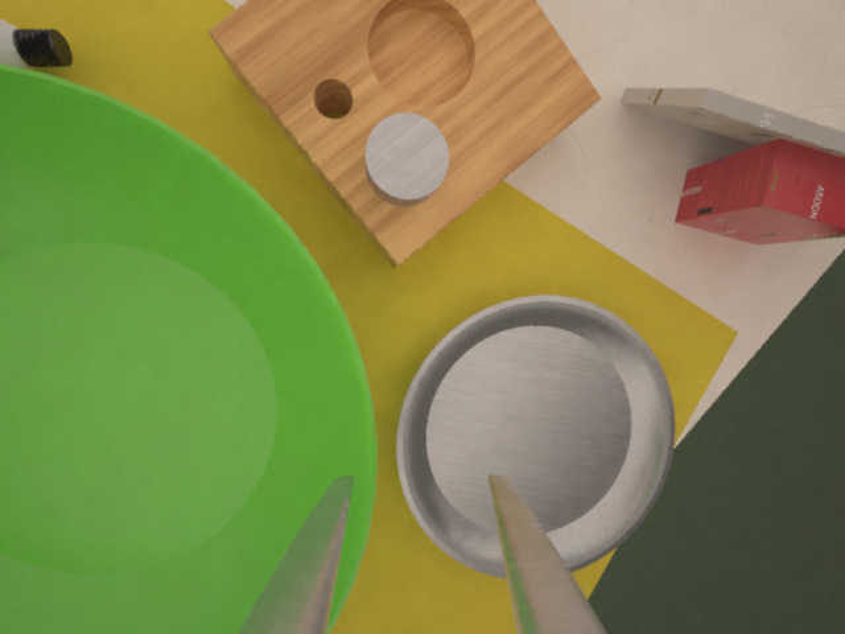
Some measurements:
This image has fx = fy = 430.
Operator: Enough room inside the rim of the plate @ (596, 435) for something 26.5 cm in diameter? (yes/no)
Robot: no
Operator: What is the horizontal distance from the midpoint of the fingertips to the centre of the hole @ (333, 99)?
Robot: 15.0 cm
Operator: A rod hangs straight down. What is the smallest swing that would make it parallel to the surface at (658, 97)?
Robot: 0 degrees
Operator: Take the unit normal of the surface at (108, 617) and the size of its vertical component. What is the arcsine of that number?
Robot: 48 degrees
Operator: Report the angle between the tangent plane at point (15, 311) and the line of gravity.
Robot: 90 degrees
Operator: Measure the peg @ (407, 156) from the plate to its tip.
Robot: 1.7 cm
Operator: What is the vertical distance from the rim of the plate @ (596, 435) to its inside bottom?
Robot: 1.3 cm
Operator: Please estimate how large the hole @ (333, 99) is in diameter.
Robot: 1.6 cm
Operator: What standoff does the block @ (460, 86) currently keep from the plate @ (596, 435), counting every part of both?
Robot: 4.2 cm
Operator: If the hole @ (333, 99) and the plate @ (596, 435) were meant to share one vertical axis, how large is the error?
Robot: 19.0 cm
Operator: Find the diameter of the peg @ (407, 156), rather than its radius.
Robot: 3.3 cm
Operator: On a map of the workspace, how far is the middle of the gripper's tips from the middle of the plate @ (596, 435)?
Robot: 7.3 cm
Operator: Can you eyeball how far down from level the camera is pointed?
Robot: 81 degrees
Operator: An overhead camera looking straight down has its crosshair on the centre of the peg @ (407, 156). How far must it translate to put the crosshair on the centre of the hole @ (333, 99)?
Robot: 4.0 cm
